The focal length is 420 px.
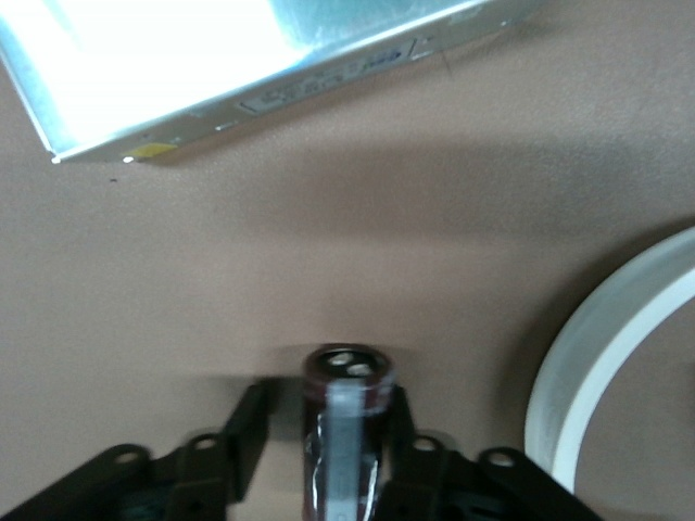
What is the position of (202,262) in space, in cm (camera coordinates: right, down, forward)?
(-5.1, -0.1, 14.6)

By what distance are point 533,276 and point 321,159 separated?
0.270 ft

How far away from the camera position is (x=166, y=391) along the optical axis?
0.158 m

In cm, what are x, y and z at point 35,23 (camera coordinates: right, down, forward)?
(-7.0, -5.3, 9.3)

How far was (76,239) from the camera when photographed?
14.4cm

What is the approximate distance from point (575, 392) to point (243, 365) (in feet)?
0.368

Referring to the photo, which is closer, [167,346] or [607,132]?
[607,132]

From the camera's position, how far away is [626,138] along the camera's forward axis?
0.133m

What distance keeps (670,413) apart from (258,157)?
17.6cm

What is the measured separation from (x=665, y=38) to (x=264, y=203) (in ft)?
0.437

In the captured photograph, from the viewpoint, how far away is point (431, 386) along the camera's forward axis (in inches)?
6.12

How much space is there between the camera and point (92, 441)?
0.538ft

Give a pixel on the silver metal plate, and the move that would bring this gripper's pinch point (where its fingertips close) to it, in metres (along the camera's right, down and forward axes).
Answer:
[251,65], offset (-0.012, -0.107, -0.070)

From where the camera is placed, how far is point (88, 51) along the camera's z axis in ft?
0.308

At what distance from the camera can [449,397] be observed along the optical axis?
15.6 centimetres

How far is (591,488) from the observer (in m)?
0.165

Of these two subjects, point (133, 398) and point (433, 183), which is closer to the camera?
point (433, 183)
